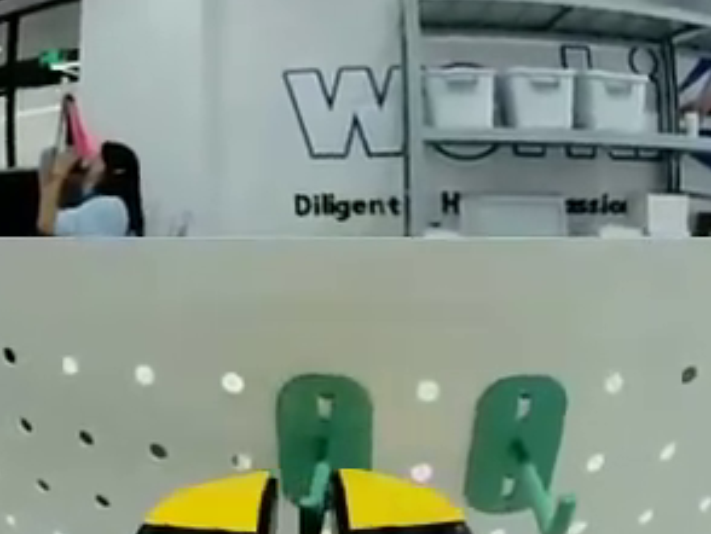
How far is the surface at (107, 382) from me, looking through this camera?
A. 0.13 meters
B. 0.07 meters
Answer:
A. 0.13 meters
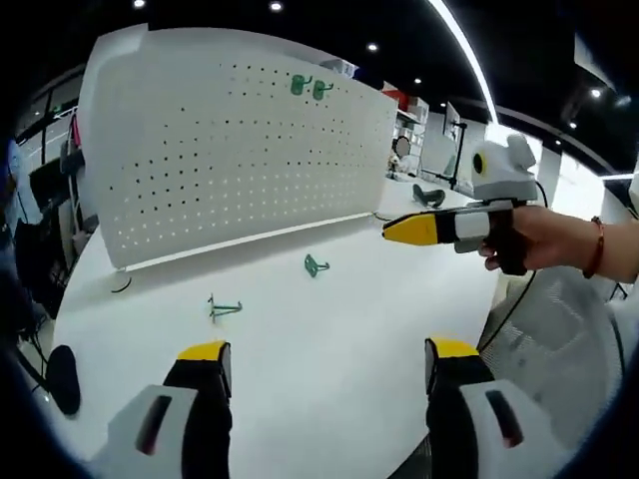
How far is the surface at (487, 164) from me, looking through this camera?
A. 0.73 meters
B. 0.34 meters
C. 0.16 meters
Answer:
C. 0.16 meters
